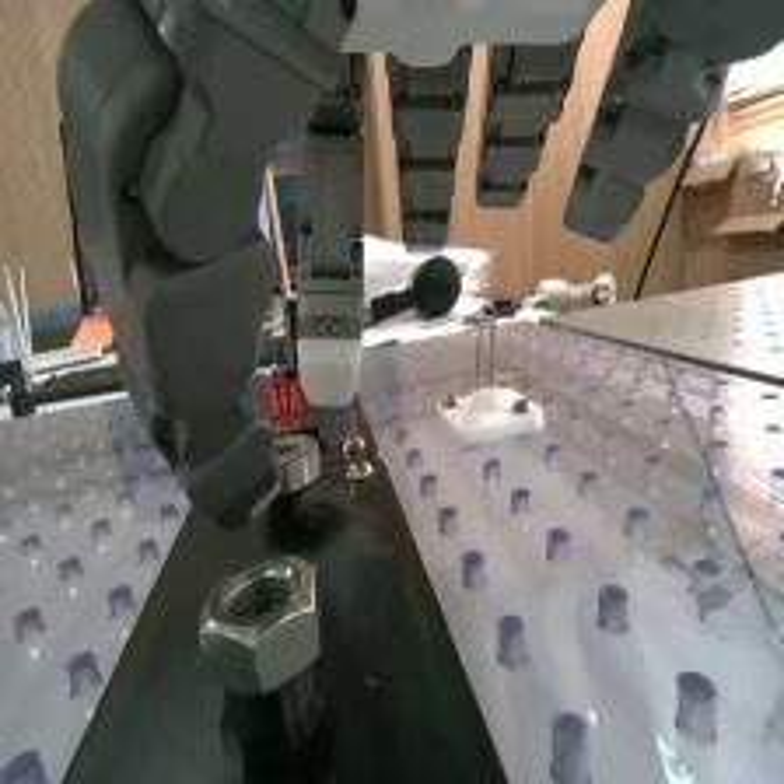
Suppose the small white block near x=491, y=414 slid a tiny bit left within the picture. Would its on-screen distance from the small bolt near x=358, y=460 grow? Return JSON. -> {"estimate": "no"}
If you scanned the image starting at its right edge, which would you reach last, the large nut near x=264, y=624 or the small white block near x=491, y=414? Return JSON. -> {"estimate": "the large nut"}
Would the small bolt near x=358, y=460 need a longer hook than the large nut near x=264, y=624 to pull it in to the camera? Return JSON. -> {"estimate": "yes"}
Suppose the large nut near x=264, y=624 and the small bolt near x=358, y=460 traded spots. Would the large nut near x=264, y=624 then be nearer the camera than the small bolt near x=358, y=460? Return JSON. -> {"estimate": "no"}
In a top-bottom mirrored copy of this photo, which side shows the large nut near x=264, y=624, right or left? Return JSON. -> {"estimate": "left"}
